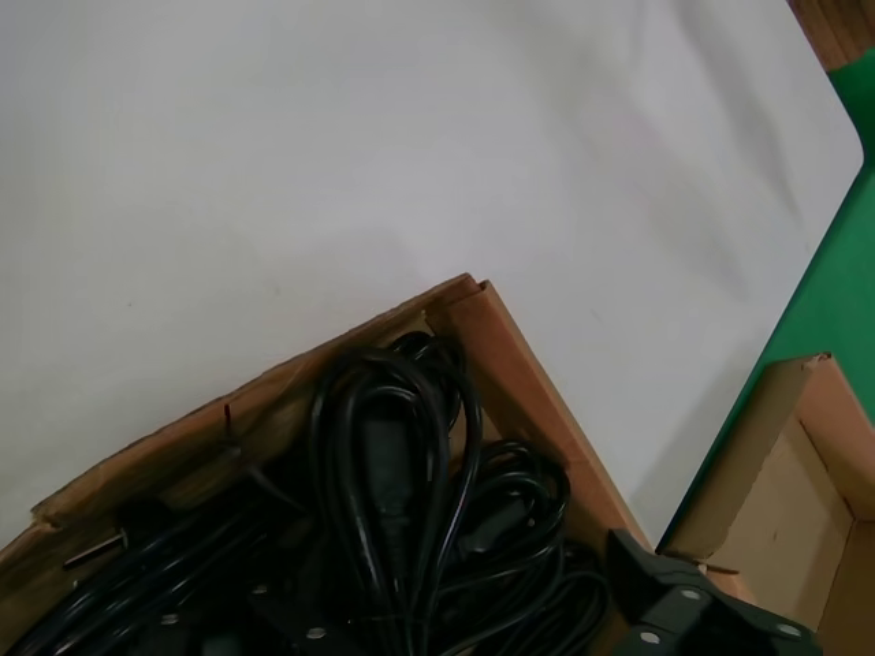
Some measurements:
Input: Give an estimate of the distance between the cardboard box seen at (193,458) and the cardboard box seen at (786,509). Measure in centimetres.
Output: 46.3 cm.
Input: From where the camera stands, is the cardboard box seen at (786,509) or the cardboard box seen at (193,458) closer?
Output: The cardboard box seen at (193,458).
